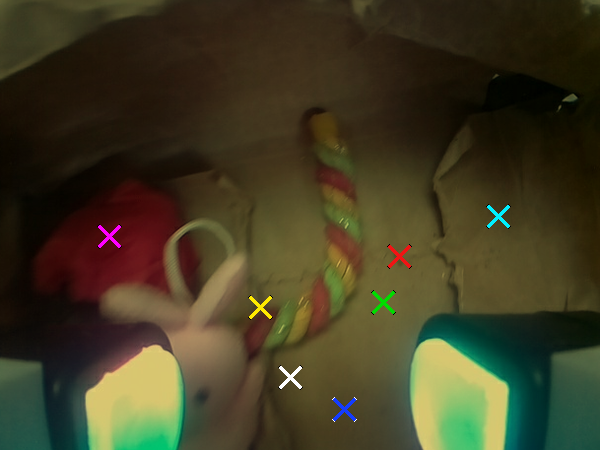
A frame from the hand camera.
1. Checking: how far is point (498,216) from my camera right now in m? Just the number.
0.18
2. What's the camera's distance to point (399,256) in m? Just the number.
0.17
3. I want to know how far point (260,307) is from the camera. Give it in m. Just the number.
0.16
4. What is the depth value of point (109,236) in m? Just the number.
0.15
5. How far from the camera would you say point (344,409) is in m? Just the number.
0.15
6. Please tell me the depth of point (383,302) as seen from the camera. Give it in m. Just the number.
0.17
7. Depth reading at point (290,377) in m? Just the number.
0.15
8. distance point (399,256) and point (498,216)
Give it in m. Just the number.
0.06
